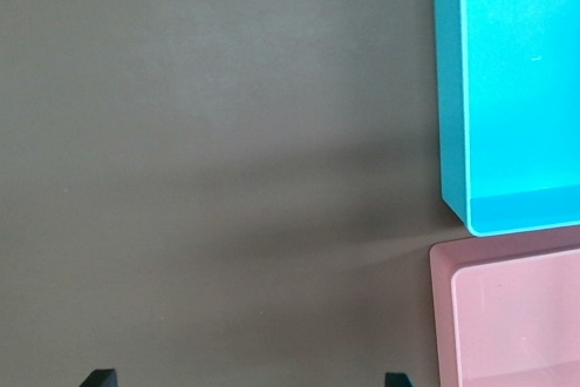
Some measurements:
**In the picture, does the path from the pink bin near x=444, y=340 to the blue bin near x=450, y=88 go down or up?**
up

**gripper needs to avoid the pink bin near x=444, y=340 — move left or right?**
left

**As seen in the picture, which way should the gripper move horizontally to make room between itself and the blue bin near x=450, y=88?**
left

